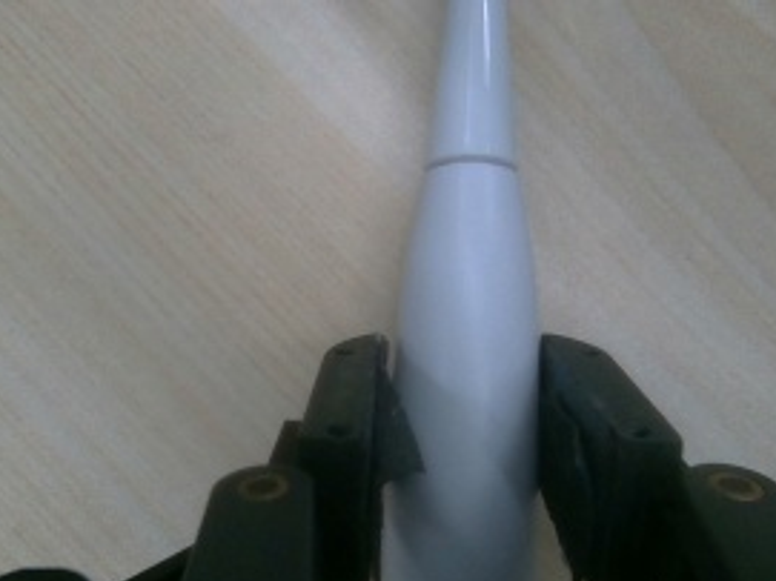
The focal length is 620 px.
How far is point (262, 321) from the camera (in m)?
0.122
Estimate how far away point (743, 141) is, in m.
0.121
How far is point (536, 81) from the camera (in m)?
0.122
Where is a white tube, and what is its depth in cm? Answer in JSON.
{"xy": [459, 508], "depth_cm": 8.8}
